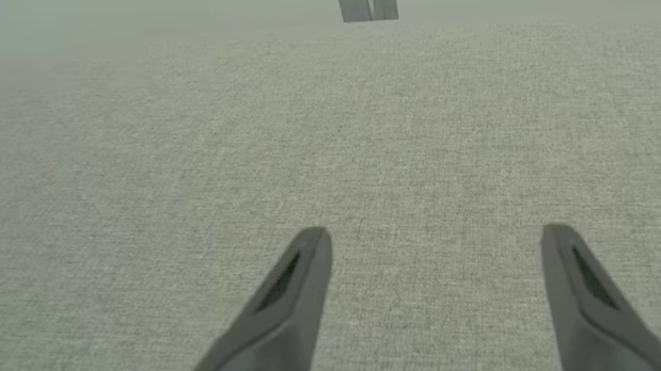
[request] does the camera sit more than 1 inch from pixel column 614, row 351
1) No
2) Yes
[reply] 2)
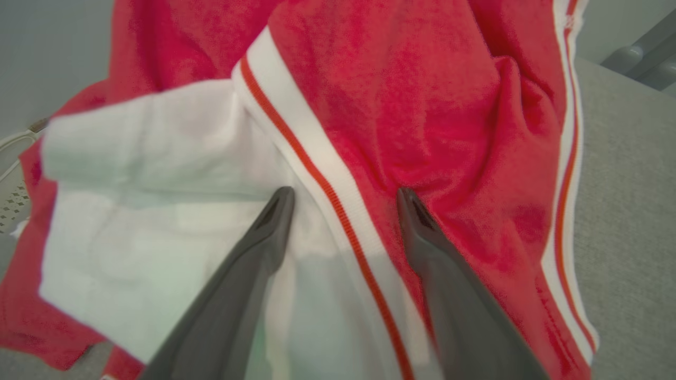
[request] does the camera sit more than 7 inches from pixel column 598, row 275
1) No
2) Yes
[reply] 1)
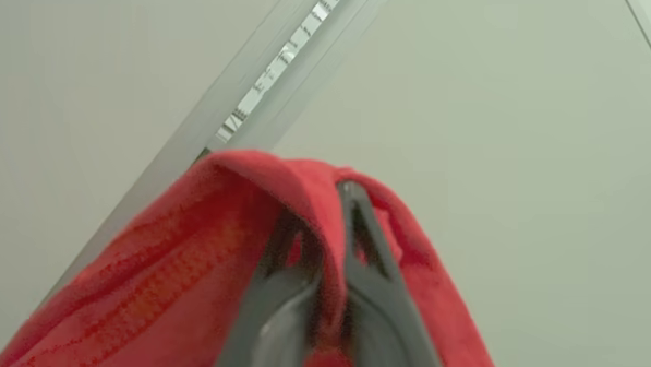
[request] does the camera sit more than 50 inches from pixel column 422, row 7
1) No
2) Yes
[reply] 1)
